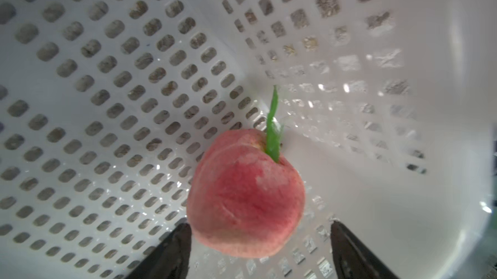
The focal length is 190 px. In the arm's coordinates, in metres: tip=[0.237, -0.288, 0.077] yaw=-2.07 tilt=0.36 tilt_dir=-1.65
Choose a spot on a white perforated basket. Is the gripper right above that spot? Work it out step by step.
White perforated basket: at (145, 61)
Where the gripper would land: (262, 234)
Error right in the picture ≈ -0.053 m
Error up in the picture ≈ 0.080 m
Picture right, in the arm's axes = (cos(yaw), sin(yaw)) = (cos(-2.07), sin(-2.07)) = (-0.479, -0.878)
Picture up, in the arm's axes = (-sin(yaw), cos(yaw)) = (0.878, -0.479)
Move = error right × picture right + error up × picture up = -0.053 × (-0.479, -0.878) + 0.080 × (0.878, -0.479) = (0.096, 0.008) m
Target = tip + move = (0.237, -0.288) + (0.096, 0.008) = (0.333, -0.280) m
Length of the move = √(0.096² + 0.008²) = 0.096 m
Lined up (within 0.02 m)? 0.096 ≥ 0.02, so no
